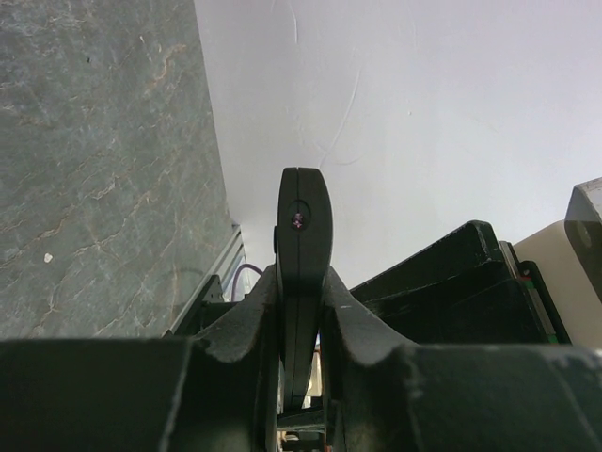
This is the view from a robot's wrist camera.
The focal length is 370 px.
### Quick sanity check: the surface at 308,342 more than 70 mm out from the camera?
yes

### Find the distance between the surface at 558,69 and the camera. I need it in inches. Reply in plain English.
The surface at 558,69 sits 25.8 in from the camera.

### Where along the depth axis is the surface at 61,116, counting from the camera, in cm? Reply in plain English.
The surface at 61,116 has a depth from the camera of 28.2 cm.

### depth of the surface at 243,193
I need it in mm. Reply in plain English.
Relative to the camera, the surface at 243,193 sits at a depth of 755 mm.

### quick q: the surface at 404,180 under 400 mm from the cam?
no

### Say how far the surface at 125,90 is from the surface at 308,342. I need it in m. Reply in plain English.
A straight line from the surface at 125,90 to the surface at 308,342 would be 0.370 m long.

